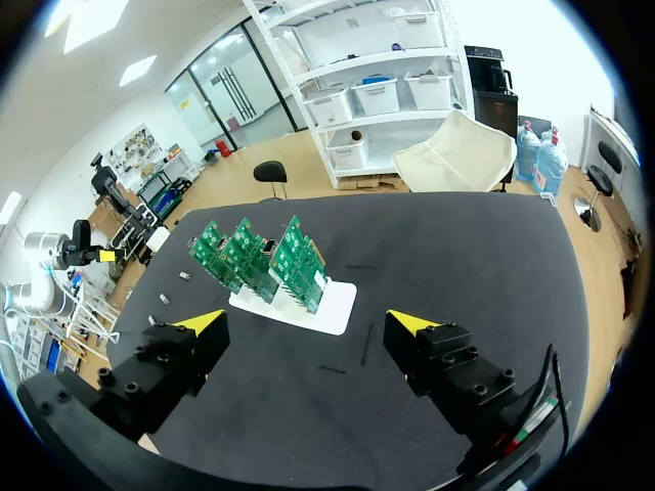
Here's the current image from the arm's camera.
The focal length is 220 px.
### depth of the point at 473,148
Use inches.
Looks like 29.9 in.

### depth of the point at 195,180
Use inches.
Looks like 148.6 in.

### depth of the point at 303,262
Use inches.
Looks like 9.5 in.

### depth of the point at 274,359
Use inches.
Looks like 10.7 in.

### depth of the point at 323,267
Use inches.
Looks like 11.4 in.

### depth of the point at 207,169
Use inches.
Looks like 156.5 in.

